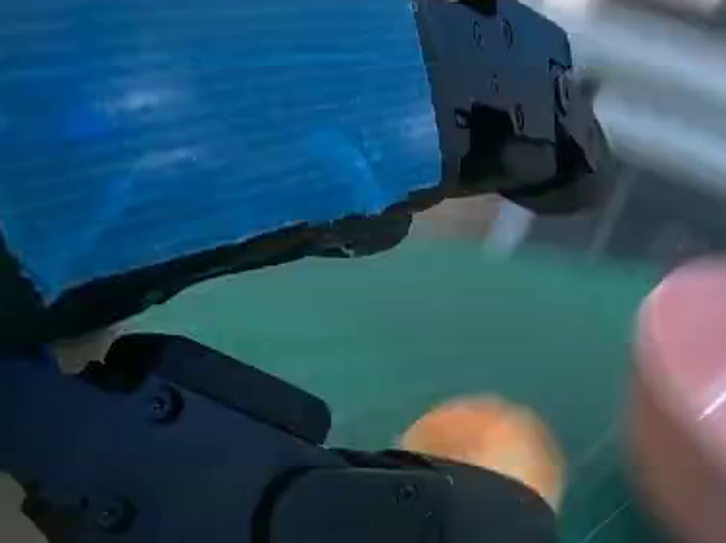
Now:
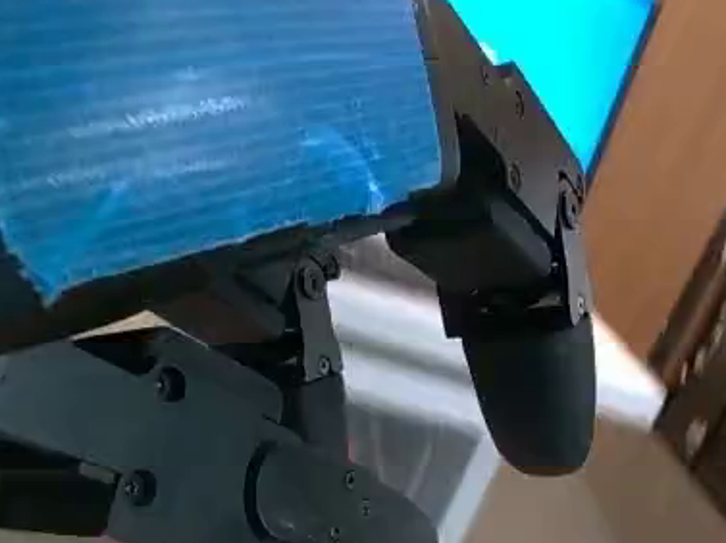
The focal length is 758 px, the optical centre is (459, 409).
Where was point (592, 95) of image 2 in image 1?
out of view
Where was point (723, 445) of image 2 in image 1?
out of view
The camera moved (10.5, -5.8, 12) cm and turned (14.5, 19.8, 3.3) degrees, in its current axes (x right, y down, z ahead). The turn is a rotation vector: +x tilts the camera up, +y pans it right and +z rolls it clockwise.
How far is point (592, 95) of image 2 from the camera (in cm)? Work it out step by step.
Same point in image 1: out of view, so can't triangulate
Depth by eye: about 109.6 cm
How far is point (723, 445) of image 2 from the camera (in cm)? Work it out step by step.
Same point in image 1: out of view, so can't triangulate
Depth by eye: about 288.9 cm
